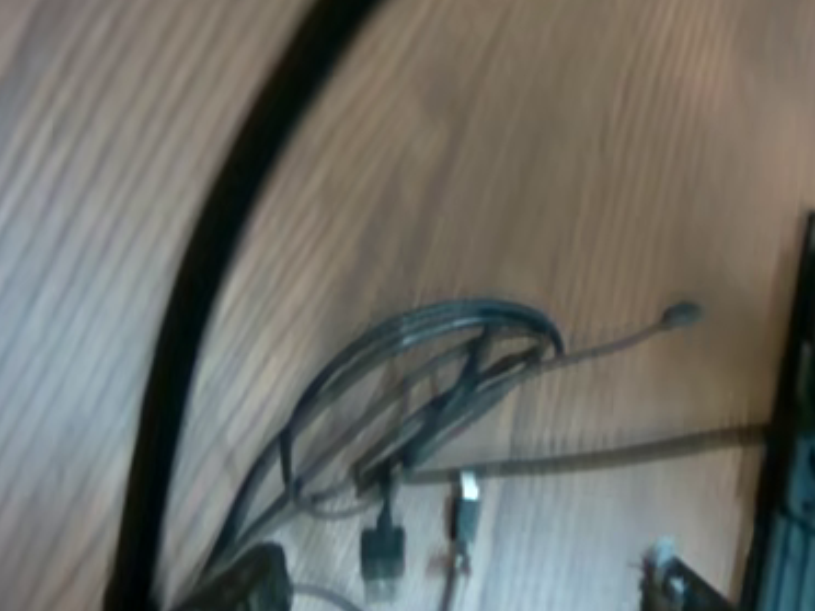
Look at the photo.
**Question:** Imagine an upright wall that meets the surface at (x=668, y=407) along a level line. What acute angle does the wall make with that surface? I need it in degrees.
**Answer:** around 90 degrees

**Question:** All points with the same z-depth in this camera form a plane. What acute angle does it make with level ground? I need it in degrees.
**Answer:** around 28 degrees

